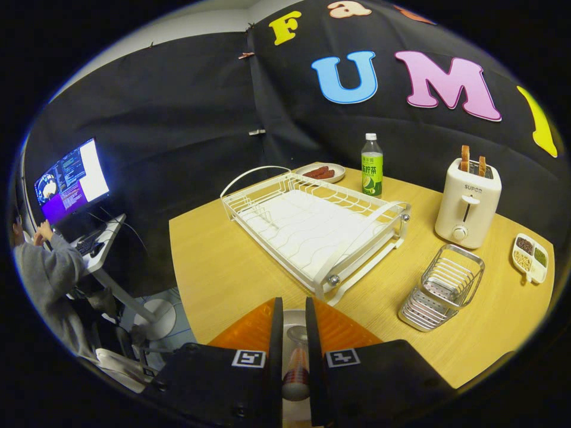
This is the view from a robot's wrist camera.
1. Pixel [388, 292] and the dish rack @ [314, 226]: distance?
230 mm.
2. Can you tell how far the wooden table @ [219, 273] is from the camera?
371 mm.
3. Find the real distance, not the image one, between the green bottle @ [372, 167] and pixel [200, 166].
902 mm.
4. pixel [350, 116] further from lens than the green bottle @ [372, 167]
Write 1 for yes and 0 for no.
1
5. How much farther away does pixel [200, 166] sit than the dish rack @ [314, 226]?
566 mm.
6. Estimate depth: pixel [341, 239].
372 mm.
